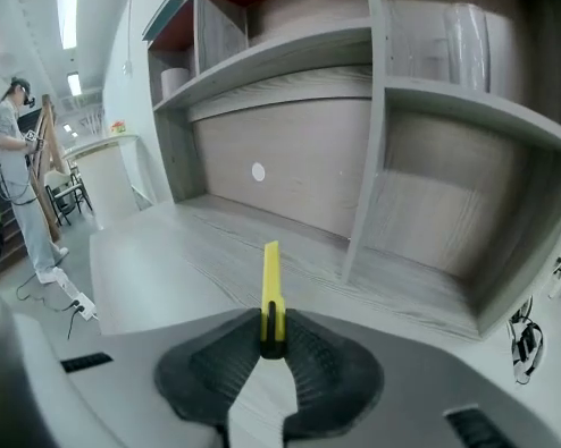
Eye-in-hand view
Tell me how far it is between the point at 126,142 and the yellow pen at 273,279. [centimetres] approximately 143.9cm
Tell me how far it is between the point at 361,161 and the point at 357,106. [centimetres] approximately 9.7cm
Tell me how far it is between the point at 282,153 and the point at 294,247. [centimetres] approximately 21.5cm
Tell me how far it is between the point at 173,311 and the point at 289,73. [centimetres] approximately 45.0cm
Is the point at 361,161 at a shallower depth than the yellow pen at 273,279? no
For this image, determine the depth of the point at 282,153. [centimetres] approximately 37.8cm
